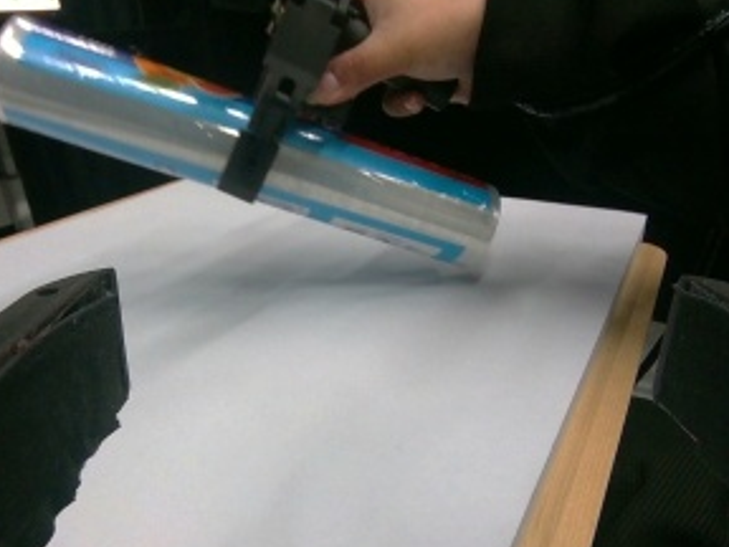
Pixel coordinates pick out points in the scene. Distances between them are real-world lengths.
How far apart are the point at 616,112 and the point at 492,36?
0.270 ft

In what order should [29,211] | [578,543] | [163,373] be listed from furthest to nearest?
[29,211] > [163,373] > [578,543]

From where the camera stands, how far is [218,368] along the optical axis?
310 millimetres

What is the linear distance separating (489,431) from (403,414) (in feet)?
0.136

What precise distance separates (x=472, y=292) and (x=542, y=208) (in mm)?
198

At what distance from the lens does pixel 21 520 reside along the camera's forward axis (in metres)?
0.064

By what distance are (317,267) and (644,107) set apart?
24.4 cm

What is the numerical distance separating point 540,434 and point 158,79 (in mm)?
276

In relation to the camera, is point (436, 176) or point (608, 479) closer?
point (608, 479)

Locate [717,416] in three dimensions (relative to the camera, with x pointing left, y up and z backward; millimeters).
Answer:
(-52, -21, -83)

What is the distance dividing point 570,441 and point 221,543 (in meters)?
0.158

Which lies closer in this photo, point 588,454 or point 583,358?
point 588,454

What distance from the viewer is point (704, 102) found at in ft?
0.977

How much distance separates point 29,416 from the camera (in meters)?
0.065

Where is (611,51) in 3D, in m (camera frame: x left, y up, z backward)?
(-0.131, 0.118, -0.298)

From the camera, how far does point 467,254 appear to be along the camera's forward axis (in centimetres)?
37.4

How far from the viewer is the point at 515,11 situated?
0.309 metres

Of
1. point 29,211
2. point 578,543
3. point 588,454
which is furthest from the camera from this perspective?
point 29,211

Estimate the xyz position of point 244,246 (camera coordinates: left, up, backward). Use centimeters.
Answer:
(10.6, 2.3, -47.7)

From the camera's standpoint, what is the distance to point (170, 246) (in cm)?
48.2

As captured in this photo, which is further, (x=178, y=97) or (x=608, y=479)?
(x=178, y=97)

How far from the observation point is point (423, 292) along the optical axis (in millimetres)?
390

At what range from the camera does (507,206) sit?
55.6 cm
